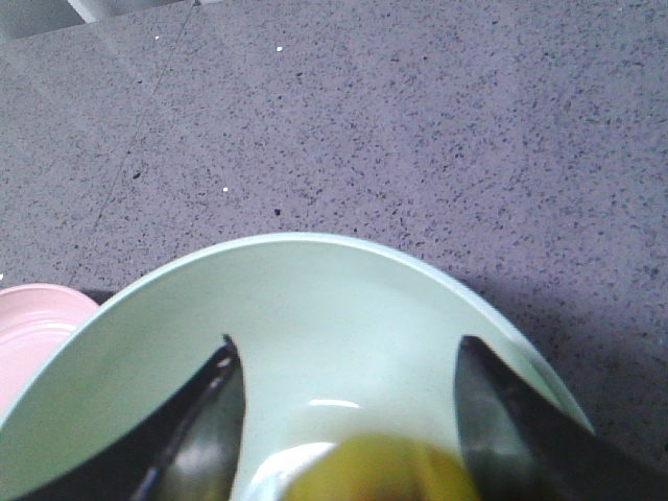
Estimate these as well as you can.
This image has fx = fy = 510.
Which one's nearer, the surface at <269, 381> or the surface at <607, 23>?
Looks like the surface at <269, 381>.
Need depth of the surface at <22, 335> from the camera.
Looks like 319 mm.
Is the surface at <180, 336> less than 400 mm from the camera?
yes
